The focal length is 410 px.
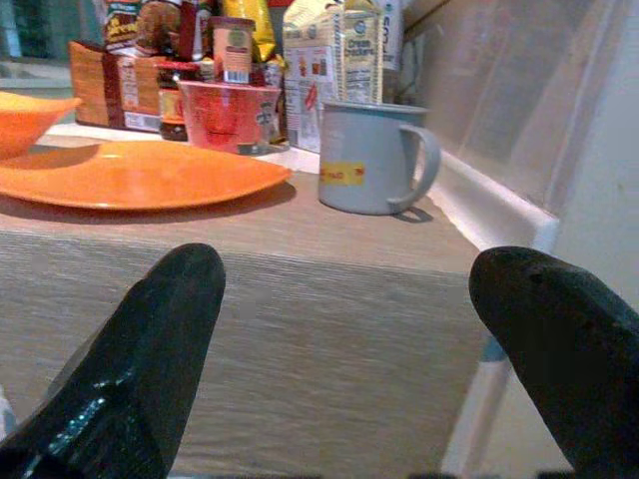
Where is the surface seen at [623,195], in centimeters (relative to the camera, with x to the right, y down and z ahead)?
(15.7, -1.9, 20.8)

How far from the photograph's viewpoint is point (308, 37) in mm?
533

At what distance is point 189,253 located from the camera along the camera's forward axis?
89mm

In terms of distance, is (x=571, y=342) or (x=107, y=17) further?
(x=107, y=17)

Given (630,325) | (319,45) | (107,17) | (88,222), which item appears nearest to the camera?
(630,325)

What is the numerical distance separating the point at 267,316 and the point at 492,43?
0.926 feet

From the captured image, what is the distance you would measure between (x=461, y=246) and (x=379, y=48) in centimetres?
36.0

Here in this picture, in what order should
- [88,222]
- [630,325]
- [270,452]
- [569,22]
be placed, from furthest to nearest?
[270,452], [88,222], [569,22], [630,325]

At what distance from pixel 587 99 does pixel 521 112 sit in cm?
7.1

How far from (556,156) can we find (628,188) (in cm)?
3.8

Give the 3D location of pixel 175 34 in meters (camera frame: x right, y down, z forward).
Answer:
(-0.215, -0.296, 0.608)

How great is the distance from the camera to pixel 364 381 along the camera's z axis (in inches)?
10.25

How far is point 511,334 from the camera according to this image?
0.288 ft

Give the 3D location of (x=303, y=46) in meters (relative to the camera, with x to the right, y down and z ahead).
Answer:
(-0.021, -0.250, 0.546)

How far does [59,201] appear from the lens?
239mm

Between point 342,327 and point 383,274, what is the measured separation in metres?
0.042

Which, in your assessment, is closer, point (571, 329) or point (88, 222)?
point (571, 329)

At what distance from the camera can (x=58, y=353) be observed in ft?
0.891

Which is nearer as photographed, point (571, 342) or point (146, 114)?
point (571, 342)

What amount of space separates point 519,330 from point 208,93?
18.64 inches

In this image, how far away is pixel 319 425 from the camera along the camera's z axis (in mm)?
283

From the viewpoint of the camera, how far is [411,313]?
23.6cm

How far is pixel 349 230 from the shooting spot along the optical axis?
0.918ft
